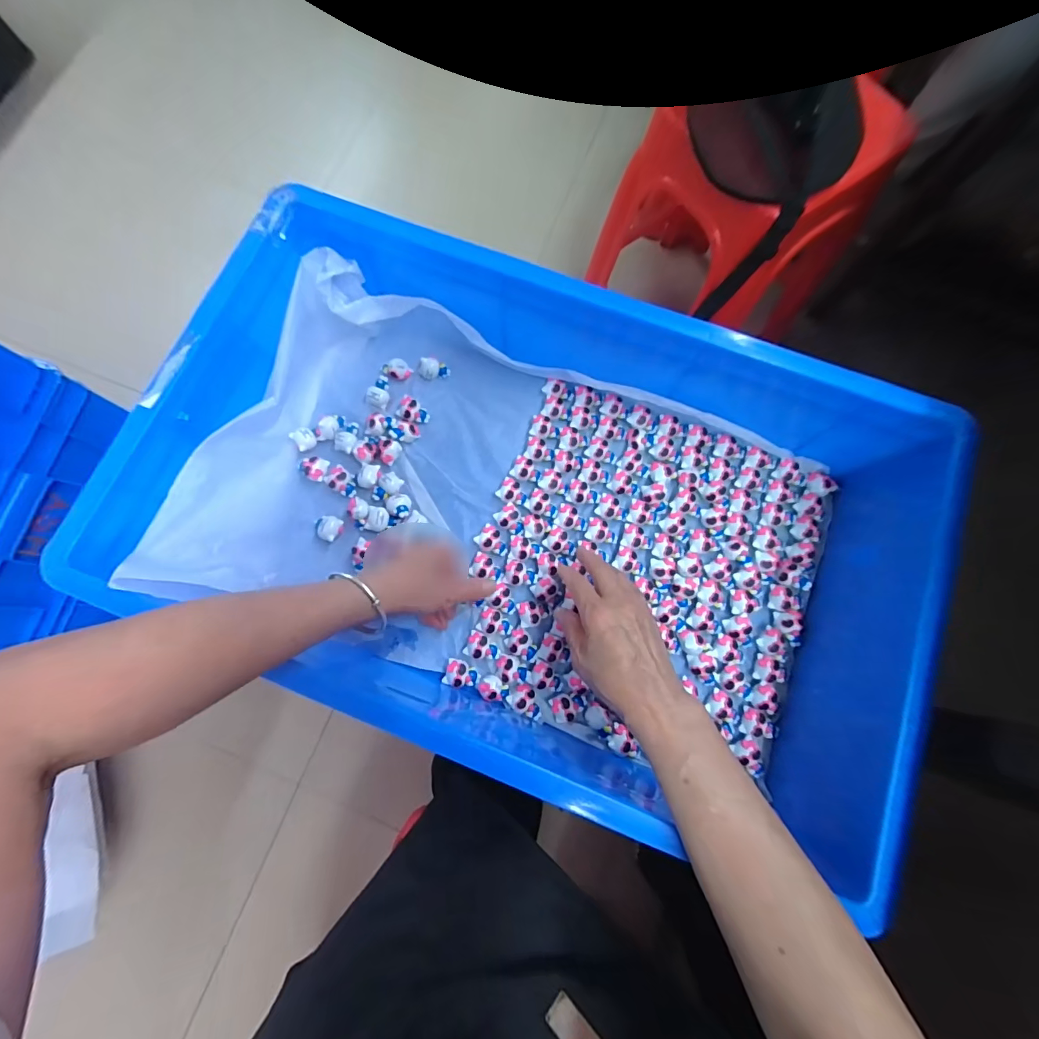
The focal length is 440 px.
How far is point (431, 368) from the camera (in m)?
0.50
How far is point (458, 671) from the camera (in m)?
0.43
